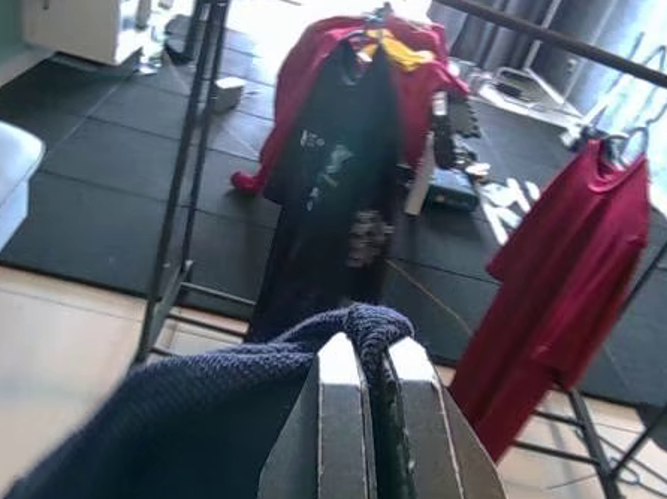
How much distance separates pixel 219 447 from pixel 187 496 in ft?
0.04

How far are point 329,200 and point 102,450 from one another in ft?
2.56

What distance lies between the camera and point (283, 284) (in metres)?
0.93

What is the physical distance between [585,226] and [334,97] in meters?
0.44

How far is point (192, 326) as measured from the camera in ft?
4.39

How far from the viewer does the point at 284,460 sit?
0.07 meters

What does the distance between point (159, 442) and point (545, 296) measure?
969 millimetres

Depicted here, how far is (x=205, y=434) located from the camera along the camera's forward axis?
3.88 inches

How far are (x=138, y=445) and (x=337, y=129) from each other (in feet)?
2.56

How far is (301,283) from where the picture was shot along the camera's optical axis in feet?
3.00

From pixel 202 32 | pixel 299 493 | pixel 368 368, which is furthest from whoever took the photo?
pixel 202 32

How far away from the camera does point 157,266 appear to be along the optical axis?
3.188 feet

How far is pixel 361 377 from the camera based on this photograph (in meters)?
0.08

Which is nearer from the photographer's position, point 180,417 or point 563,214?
point 180,417

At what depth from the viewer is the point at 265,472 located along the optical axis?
0.07m

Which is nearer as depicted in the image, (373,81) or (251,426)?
(251,426)

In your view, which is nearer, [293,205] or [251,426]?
[251,426]

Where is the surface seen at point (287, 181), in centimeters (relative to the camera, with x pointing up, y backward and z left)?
(10.1, -90.9, 6.9)

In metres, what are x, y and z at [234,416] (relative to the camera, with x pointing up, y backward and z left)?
(-0.027, -0.098, 0.016)

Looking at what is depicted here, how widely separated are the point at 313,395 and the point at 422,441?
0.01m

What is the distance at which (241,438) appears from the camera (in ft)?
0.32

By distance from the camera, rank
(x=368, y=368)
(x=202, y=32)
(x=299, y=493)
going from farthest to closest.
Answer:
1. (x=202, y=32)
2. (x=368, y=368)
3. (x=299, y=493)

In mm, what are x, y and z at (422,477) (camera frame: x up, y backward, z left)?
(-25, -66, -10)
